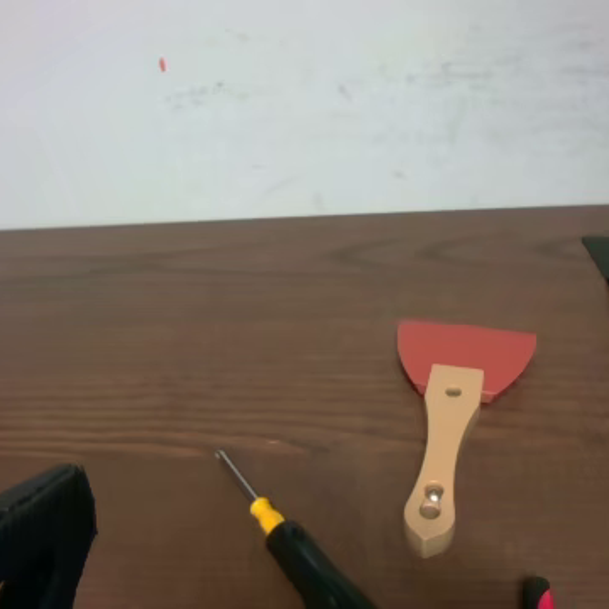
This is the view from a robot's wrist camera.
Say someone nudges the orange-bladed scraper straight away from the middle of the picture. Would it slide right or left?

right

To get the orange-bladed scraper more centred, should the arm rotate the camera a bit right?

yes

